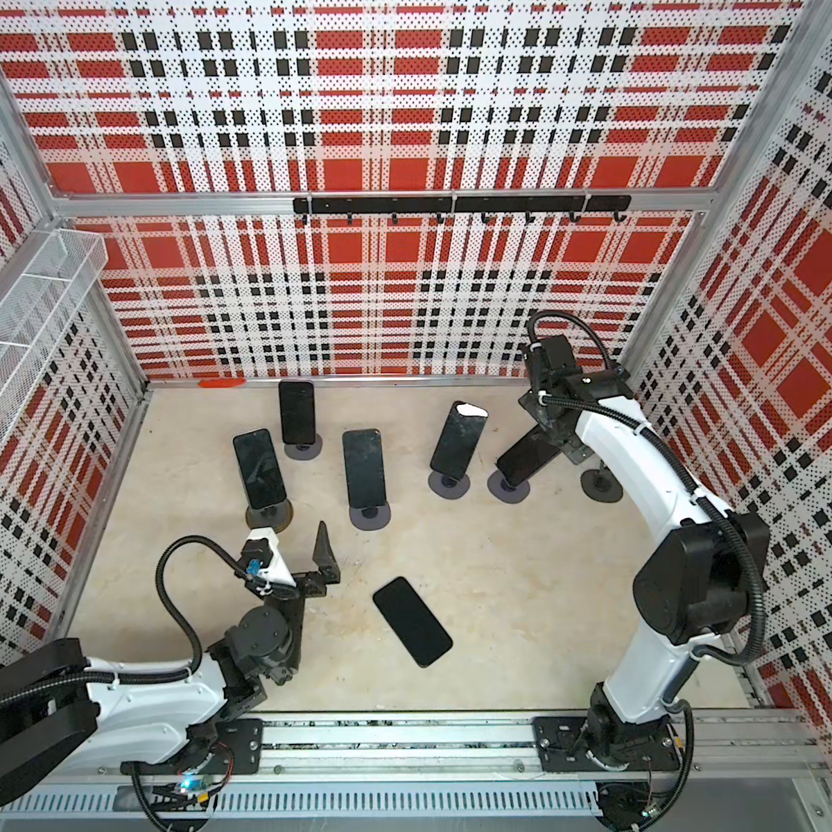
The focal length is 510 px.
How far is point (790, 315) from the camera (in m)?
0.786
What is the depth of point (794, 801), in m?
0.712
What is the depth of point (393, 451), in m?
1.101
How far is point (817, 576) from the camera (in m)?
0.743
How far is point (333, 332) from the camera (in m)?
1.193
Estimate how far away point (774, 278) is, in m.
0.815
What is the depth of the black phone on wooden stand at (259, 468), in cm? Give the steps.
Edges: (250, 430), (268, 505)
True span ≈ 14.2 cm
Span in the image = sqrt((268 - 250)^2 + (505 - 430)^2) = 77 px
Distance from the camera = focal length * true span / span in the image = 510 * 14.2 / 77 = 94.1 cm
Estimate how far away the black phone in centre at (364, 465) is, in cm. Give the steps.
Edges: (360, 428), (367, 502)
True span ≈ 13.7 cm
Span in the image = sqrt((367 - 360)^2 + (502 - 428)^2) = 74 px
Distance from the camera = focal length * true span / span in the image = 510 * 13.7 / 74 = 94.4 cm
